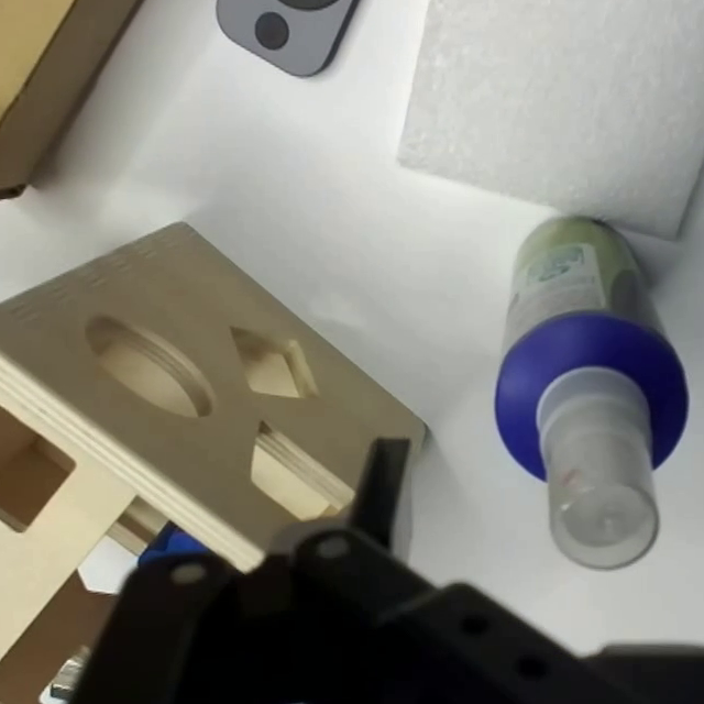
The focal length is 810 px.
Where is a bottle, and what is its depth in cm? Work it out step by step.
Position in the image: (590, 387)
Endpoints: (497, 379), (686, 407)
Size in pixels = √((686 − 497)² + (407 − 379)²) = 191 px
Real size ≈ 4.9 cm
Depth = focal length × real size ÷ size in pixels = 810 × 4.9 ÷ 191 = 20.8 cm
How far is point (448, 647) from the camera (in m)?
0.088
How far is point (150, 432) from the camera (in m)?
0.235
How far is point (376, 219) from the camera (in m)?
0.335
